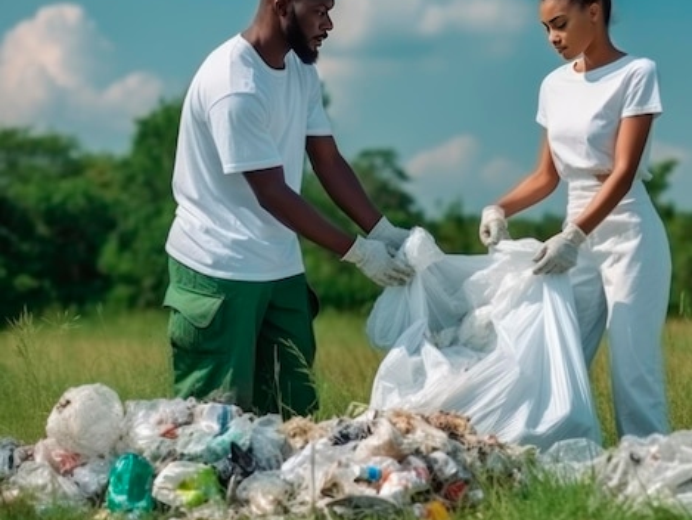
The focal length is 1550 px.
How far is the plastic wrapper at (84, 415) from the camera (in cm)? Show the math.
Edges: (46, 420), (124, 420)
True size ≈ 28.6 cm
Size in pixels = 124 − 46 = 78 px
Depth = focal length × true size ÷ size in pixels = 1550 × 28.6 ÷ 78 = 568.3 cm
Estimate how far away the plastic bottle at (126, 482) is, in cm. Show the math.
Edges: (129, 452), (129, 513)
True size ≈ 21.0 cm
Size in pixels = 513 − 452 = 61 px
Depth = focal length × true size ÷ size in pixels = 1550 × 21.0 ÷ 61 = 533.6 cm
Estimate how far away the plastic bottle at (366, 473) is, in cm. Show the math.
Edges: (355, 471), (382, 471)
True size ≈ 8.8 cm
Size in pixels = 382 − 355 = 27 px
Depth = focal length × true size ÷ size in pixels = 1550 × 8.8 ÷ 27 = 505.2 cm
